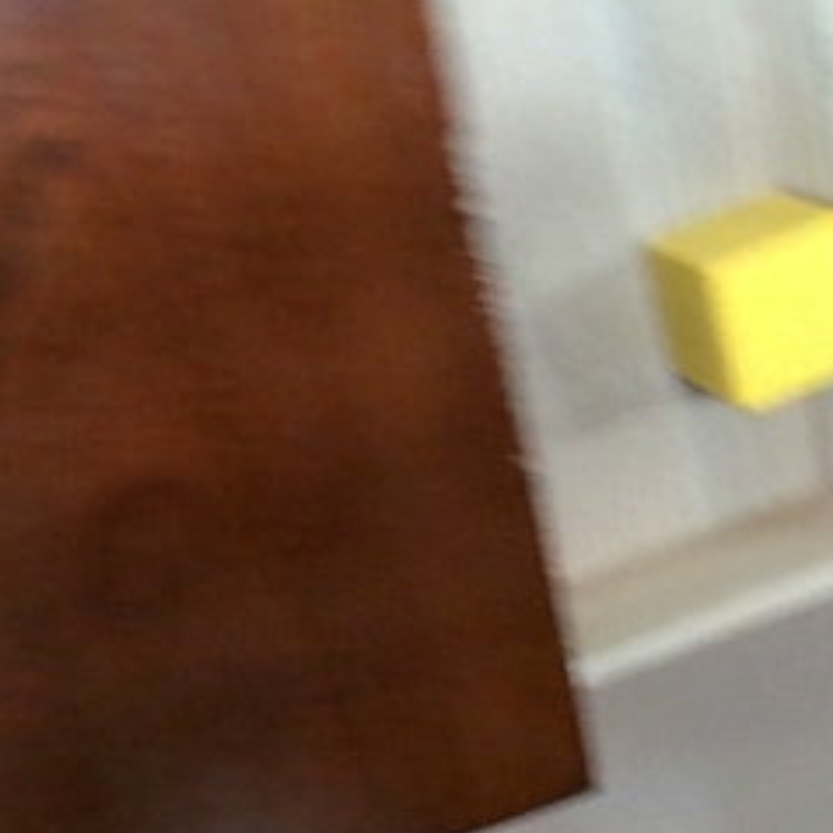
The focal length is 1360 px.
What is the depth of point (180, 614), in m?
0.368
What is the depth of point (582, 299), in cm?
48.3
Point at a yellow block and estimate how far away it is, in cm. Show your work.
Pixel: (771, 306)
Edges: (739, 208), (801, 394)
Span in pixels = √((801 - 739)² + (394 - 208)²) = 196 px
True span ≈ 6.7 cm
Distance = focal length × true span / span in pixels = 1360 × 6.7 / 196 = 46.5 cm
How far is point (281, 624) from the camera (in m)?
0.374
